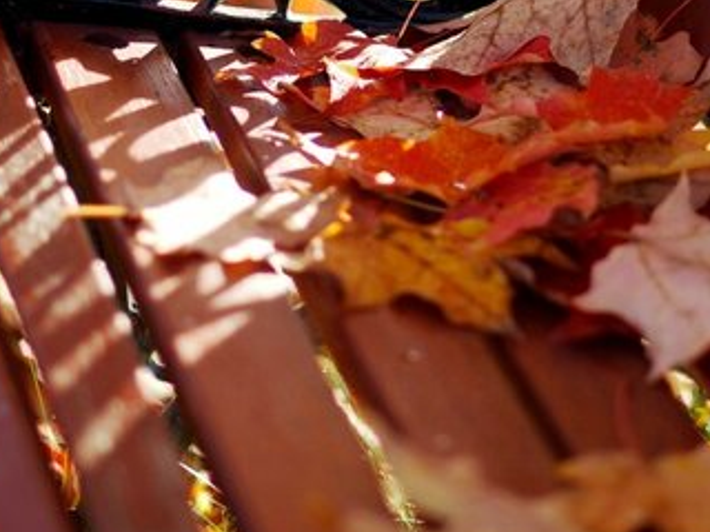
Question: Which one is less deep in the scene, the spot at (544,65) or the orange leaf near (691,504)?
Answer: orange leaf near (691,504)

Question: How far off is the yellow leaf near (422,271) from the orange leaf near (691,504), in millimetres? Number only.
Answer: 191

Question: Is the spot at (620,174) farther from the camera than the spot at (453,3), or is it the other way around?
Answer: spot at (453,3)

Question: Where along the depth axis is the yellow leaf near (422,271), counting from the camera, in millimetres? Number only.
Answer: 1104

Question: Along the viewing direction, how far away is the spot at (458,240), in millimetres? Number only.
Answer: 1123

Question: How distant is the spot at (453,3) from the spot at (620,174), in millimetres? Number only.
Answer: 278

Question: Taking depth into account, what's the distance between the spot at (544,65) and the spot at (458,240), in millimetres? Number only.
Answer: 208

